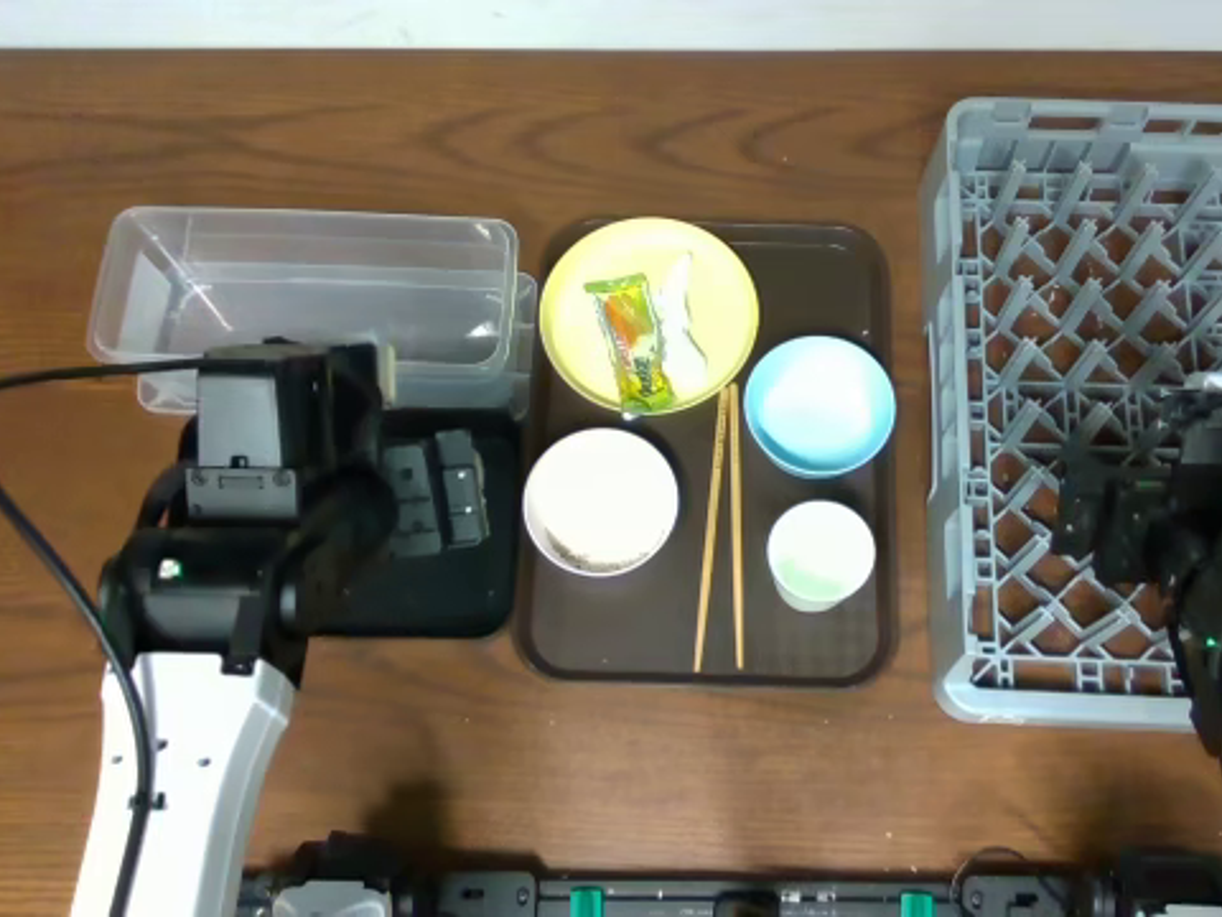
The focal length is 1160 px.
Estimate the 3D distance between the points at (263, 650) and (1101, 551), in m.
0.466
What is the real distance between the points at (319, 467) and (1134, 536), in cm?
45.4
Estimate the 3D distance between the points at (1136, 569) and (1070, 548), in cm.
4.1
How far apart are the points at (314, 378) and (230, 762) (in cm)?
18.4
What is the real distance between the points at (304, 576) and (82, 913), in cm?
15.1
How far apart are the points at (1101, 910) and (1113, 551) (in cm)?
21.6
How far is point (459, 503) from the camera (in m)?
0.670
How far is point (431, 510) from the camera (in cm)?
65.2
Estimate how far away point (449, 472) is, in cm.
66.7
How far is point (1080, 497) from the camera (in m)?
0.685
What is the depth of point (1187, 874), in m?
0.689
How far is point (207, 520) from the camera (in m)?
0.535
